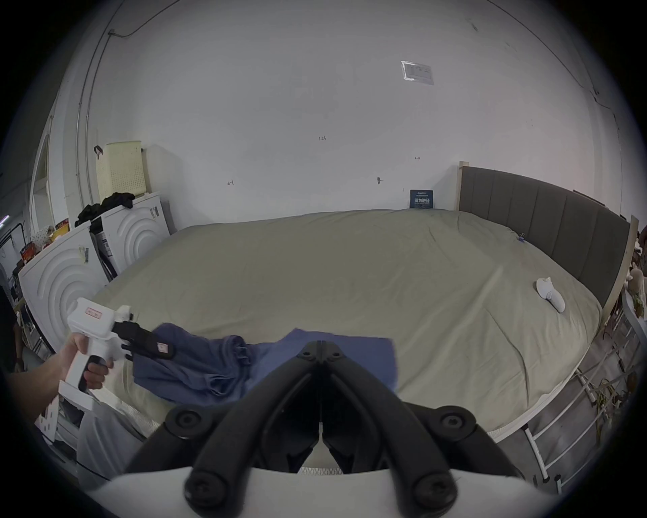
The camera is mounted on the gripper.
How far into the scene is pixel (287, 215), counting from the camera? Answer in millimetres. 1237mm
I'd like the distance from the camera to pixel (452, 126). Answer in millimetres. 903mm
Tell me which of pixel (449, 232) and pixel (407, 215) is more distant from the lens. pixel (407, 215)
Pixel (195, 111) or pixel (402, 323): which one is nearer the camera? pixel (402, 323)
Give me the depth of pixel (257, 183). Answer in millimetres. 1142mm
